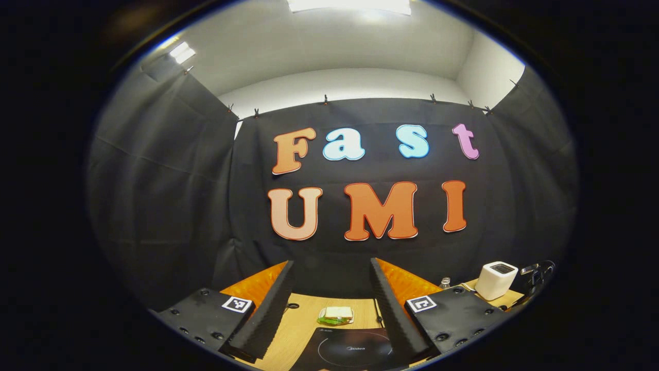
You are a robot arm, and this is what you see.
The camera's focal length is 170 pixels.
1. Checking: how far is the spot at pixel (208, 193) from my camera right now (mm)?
about 708 mm
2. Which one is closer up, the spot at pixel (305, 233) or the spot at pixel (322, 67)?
the spot at pixel (305, 233)
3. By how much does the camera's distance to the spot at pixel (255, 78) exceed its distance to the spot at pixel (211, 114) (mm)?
about 1221 mm
